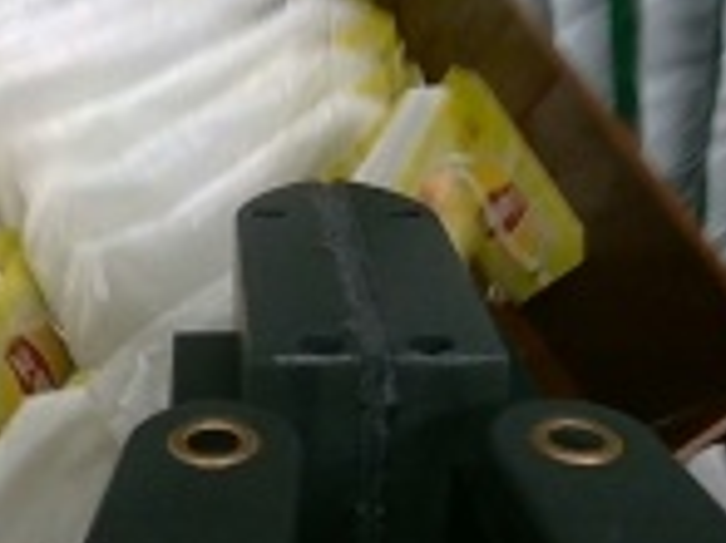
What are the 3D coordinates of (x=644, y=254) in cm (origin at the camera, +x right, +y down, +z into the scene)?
(3.4, -0.2, 13.7)

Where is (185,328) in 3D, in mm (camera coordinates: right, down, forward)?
(-22, 7, 131)

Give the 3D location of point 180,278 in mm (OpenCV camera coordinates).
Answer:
(-23, 1, 132)

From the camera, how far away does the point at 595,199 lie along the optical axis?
14.0cm

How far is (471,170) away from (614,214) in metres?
0.023

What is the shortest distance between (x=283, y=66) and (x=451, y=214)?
1.21 inches

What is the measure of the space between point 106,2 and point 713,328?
0.087 meters

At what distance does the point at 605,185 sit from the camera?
0.138 m

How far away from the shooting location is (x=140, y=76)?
0.138m

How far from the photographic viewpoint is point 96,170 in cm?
13.2

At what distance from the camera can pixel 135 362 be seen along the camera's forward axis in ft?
0.424

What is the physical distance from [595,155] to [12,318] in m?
0.076

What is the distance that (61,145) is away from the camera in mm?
132

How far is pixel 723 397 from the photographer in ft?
0.430

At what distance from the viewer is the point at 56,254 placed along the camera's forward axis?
0.428ft

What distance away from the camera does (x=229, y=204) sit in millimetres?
135
